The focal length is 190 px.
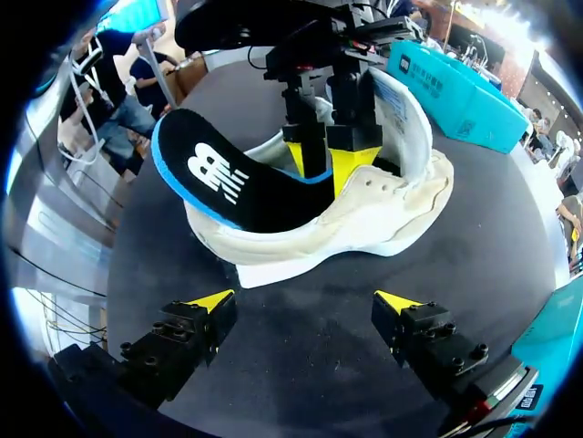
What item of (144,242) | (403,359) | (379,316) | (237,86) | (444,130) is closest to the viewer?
(403,359)

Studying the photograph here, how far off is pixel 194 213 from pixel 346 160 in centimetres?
9.5

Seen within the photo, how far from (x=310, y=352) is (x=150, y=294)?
0.210 meters

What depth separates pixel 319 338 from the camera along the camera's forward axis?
161mm

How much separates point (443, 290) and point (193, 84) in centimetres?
211.0

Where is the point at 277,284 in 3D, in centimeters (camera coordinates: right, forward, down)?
(-2.7, 18.5, 6.0)

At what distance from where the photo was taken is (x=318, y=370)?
145 millimetres

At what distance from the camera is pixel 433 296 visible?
16.9 cm

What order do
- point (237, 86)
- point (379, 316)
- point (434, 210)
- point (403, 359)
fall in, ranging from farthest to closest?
point (237, 86), point (434, 210), point (379, 316), point (403, 359)

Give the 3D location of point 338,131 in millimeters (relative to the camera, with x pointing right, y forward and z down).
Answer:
(18, 92, -49)

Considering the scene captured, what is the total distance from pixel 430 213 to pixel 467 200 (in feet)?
0.473

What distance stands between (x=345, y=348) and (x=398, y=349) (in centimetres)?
10.8

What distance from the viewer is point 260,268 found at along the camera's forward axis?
0.561ft

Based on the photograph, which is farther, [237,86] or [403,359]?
[237,86]

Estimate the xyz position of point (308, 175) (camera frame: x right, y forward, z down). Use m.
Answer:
(0.003, 0.143, -0.037)

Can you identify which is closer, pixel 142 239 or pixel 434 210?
pixel 434 210

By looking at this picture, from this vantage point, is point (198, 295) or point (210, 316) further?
point (198, 295)

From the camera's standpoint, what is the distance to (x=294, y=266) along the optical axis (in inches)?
6.96

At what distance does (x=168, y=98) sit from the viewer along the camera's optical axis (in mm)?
904

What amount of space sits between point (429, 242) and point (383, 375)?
0.161 m

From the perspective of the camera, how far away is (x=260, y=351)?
0.155 meters

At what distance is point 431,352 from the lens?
0.044 metres

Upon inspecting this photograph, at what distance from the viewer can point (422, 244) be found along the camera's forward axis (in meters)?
0.196
